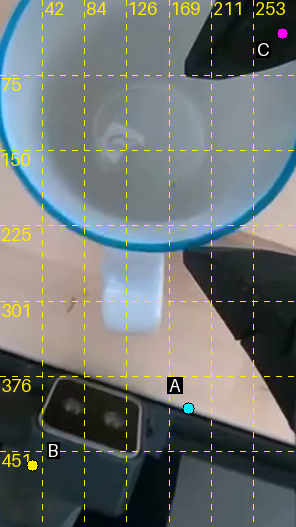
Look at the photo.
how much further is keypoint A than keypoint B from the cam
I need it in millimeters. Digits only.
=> 55
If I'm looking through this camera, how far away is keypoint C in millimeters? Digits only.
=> 78
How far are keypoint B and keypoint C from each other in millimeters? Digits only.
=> 171
